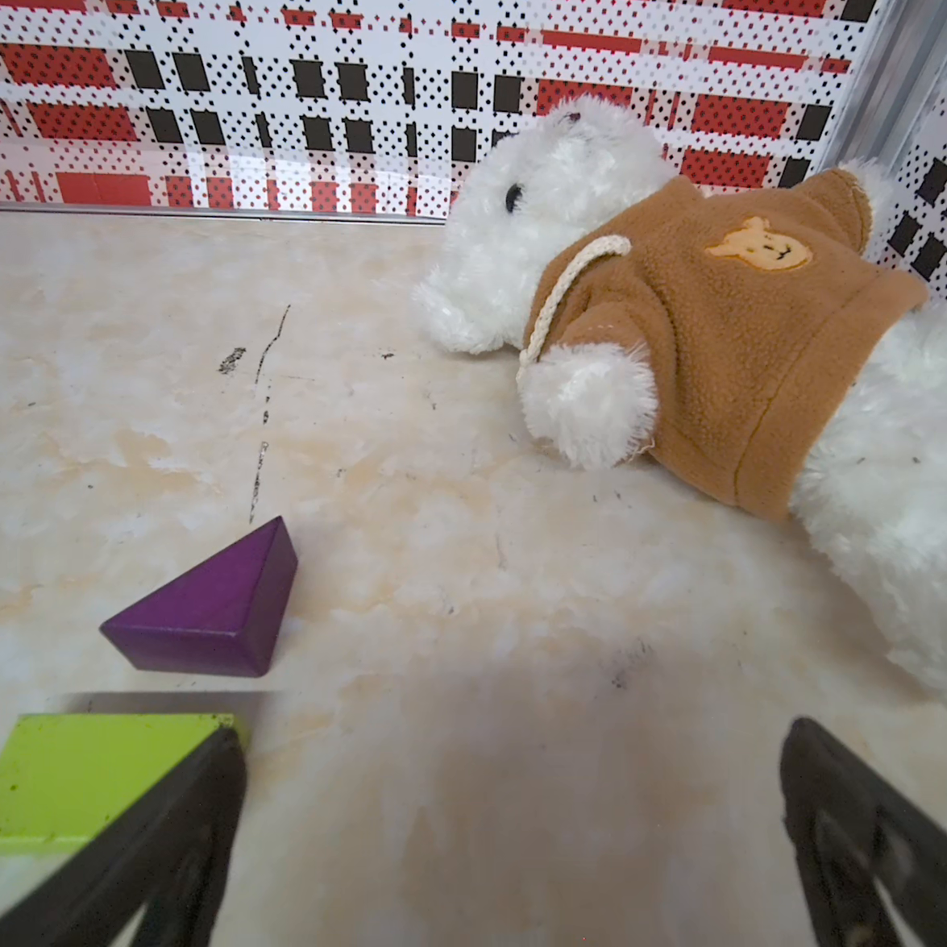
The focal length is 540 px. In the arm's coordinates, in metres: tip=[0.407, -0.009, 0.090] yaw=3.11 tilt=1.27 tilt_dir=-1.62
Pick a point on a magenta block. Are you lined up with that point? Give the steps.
Magenta block: pixel (202, 626)
Going straight down, the gripper lands at: (480, 872)
Error right in the image ~ -0.085 m
Error up in the image ~ 0.046 m
Image right, in the arm's axes = (cos(yaw), sin(yaw)) = (cos(3.11), sin(3.11)) = (-1.000, 0.032)
Image up, in the arm's axes = (-sin(yaw), cos(yaw)) = (-0.032, -1.000)
Move = error right * image right + error up * image up = -0.085 * (-1.000, 0.032) + 0.046 * (-0.032, -1.000) = (0.084, -0.049) m
Target = tip + move = (0.407, -0.009) + (0.084, -0.049) = (0.491, -0.058) m
Length of the move = sqrt(0.084**2 + (-0.049)**2) = 0.097 m
Lined up (within 0.02 m)? 0.097 >= 0.02, so no
